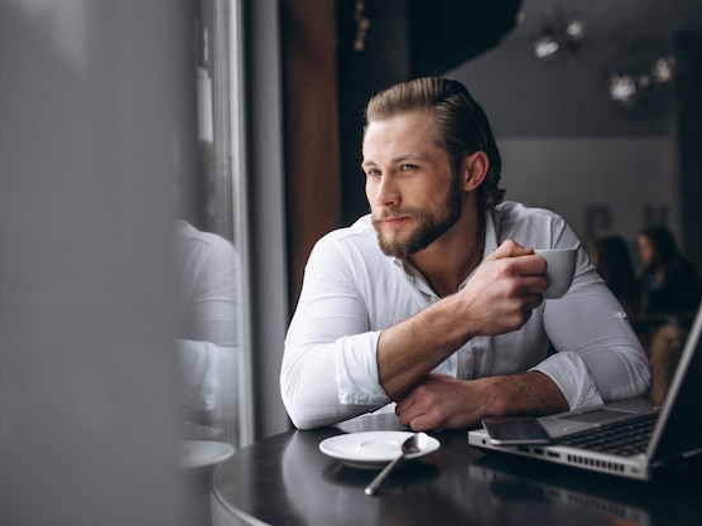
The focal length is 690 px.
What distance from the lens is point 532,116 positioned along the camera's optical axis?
5217 millimetres

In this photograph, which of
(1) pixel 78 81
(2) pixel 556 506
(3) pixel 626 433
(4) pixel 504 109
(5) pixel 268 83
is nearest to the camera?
(2) pixel 556 506

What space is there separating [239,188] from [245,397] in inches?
26.6

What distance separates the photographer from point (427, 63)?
10.7ft

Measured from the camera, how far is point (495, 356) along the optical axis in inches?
62.5

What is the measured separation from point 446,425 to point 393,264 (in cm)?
55

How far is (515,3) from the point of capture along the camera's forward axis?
3.56 meters

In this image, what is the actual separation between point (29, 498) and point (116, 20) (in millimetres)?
844

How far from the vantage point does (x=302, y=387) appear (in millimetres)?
1241

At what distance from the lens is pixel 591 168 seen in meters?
5.36

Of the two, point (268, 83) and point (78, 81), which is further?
point (268, 83)

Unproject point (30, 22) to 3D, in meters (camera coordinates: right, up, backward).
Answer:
(-0.49, 0.37, -1.06)

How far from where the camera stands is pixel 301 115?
233 cm

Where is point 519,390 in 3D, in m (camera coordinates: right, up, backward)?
(0.30, -0.23, -1.22)

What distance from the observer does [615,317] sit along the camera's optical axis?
58.8 inches

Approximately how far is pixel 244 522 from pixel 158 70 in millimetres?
1016

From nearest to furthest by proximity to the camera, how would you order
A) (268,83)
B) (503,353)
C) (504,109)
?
(503,353), (268,83), (504,109)

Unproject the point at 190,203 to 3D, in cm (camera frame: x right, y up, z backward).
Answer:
(-37, 14, -159)

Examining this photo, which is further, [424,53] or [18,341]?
[424,53]

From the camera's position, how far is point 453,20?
11.4ft

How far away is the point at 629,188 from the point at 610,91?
780 mm

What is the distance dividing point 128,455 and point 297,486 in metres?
0.55

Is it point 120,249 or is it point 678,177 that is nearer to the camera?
point 120,249
